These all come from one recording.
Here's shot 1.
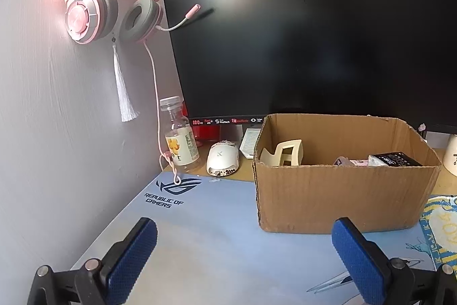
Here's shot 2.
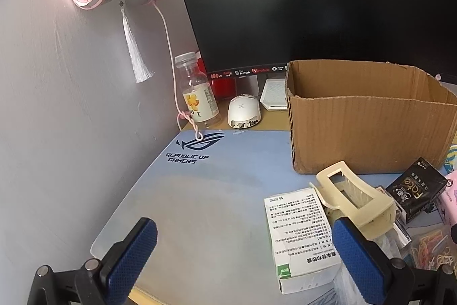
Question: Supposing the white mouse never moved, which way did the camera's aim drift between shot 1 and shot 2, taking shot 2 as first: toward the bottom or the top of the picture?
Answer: The top.

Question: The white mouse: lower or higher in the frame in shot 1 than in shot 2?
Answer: Lower.

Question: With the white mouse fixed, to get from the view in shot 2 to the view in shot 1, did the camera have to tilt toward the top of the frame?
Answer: Yes.

